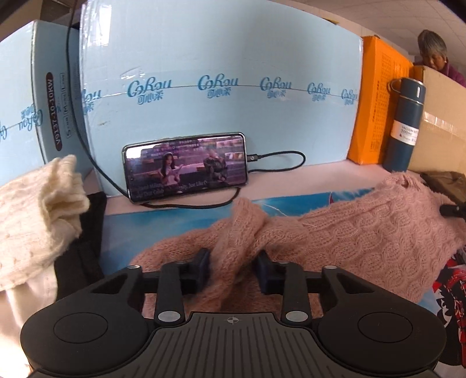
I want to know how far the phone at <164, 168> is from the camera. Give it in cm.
roughly 25.7 centimeters
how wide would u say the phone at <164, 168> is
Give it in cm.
roughly 7.2 centimeters
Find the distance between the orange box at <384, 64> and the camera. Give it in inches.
roughly 11.9 inches
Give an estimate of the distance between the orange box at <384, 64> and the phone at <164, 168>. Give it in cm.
roughly 46.5 centimeters
